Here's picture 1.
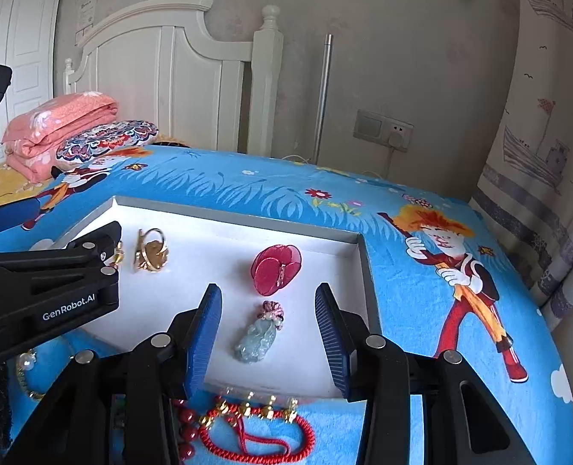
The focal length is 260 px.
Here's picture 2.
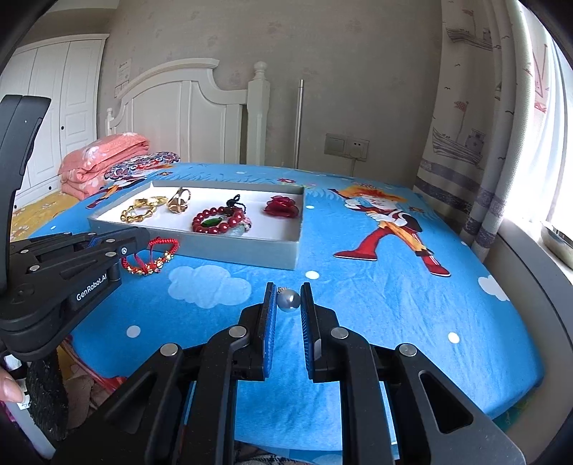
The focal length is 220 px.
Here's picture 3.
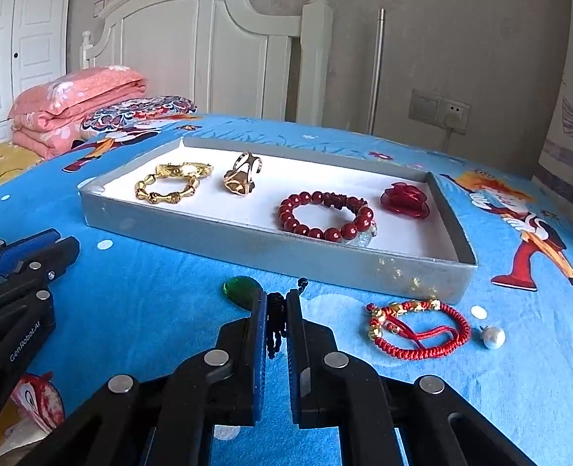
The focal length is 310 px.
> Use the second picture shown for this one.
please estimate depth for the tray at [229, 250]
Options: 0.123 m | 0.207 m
0.207 m
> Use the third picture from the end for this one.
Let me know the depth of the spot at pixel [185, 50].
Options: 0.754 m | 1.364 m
0.754 m
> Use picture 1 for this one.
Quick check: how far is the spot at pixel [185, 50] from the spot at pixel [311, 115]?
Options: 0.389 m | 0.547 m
0.547 m
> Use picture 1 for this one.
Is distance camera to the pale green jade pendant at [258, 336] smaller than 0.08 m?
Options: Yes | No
No
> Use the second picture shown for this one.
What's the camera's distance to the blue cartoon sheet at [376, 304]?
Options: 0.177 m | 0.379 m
0.177 m
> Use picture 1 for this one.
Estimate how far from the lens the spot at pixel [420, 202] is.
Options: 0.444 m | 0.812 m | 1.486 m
0.444 m
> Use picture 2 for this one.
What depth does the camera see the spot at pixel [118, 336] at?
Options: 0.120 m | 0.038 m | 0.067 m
0.120 m
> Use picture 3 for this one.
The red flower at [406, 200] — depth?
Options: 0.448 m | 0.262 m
0.262 m
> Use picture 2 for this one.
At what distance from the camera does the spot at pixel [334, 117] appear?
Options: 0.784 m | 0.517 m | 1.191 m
0.784 m
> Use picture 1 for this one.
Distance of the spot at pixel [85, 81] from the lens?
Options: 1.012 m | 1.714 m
1.012 m
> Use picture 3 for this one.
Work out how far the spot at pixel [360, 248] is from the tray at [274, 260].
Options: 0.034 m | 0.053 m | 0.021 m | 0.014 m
0.053 m
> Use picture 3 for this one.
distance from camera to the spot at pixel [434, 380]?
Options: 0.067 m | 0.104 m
0.067 m
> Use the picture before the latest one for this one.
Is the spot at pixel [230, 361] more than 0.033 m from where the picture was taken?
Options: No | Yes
Yes
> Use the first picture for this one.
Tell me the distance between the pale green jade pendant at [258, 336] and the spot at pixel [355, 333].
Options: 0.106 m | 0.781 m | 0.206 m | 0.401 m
0.106 m
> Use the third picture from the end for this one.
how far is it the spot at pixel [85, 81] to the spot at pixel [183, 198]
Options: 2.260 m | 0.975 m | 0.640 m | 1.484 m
1.484 m
